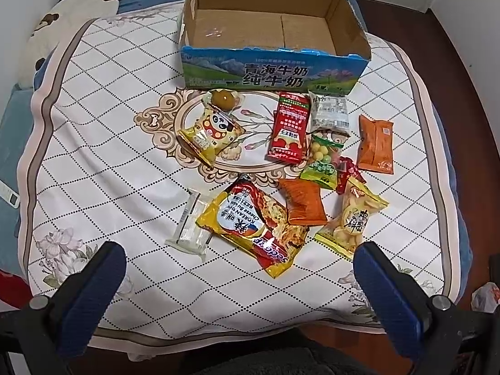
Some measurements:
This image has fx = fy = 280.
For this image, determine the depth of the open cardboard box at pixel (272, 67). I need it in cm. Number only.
43.9
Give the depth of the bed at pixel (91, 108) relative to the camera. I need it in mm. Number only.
450
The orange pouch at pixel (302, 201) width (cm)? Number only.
6.0
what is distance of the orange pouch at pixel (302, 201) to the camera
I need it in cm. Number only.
44.6
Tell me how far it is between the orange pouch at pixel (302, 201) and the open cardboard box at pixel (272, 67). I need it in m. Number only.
0.225
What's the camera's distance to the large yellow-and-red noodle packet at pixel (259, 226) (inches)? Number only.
16.8
